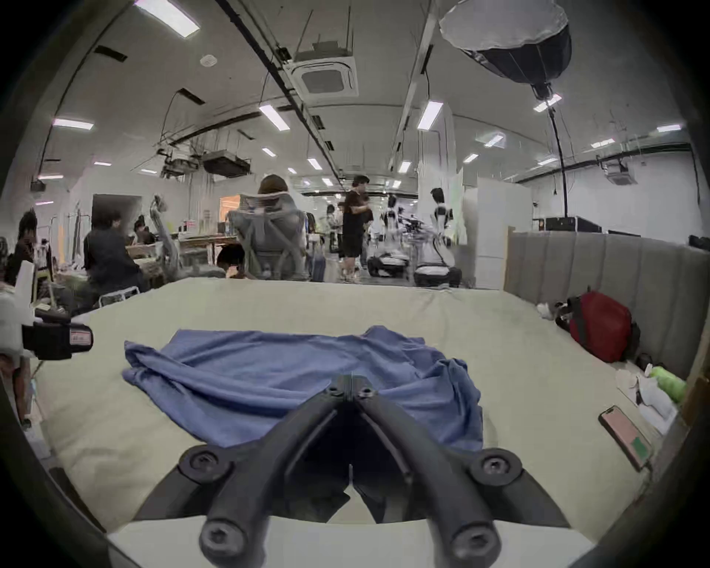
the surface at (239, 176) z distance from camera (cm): 601.1
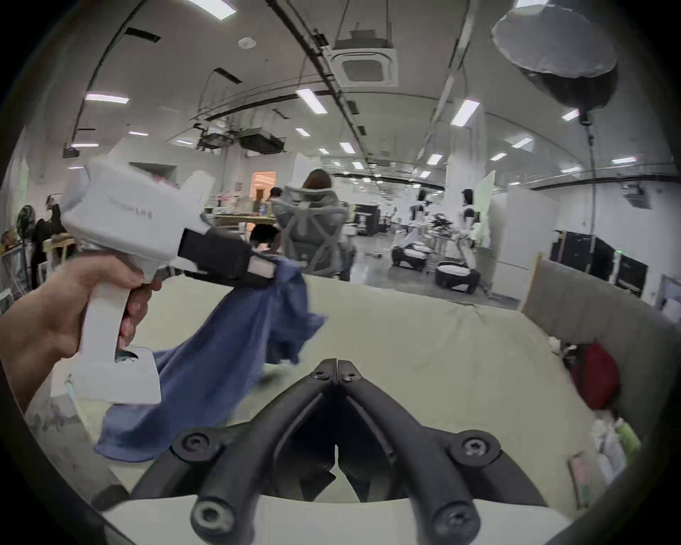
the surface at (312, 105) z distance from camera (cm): 345.9
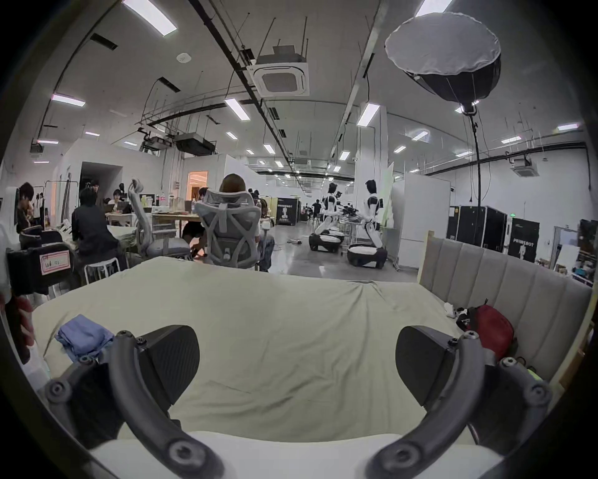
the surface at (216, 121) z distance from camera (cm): 586.6
